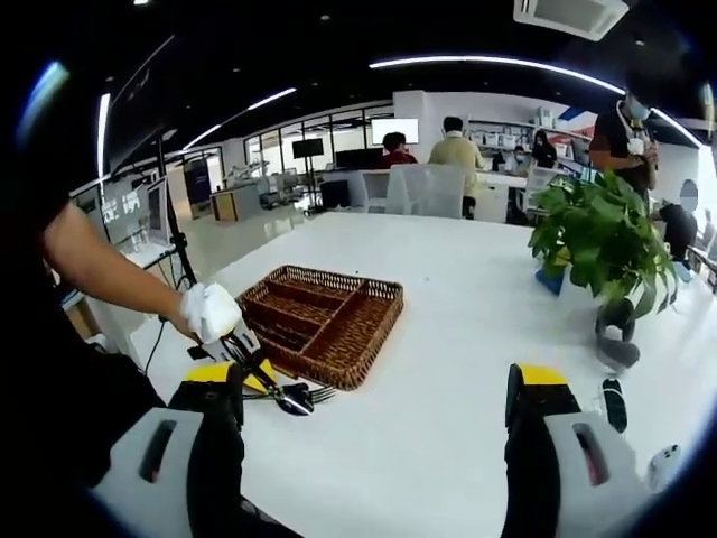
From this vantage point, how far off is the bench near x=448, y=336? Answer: Approx. 0.434 metres.
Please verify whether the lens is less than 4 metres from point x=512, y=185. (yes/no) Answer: Yes.
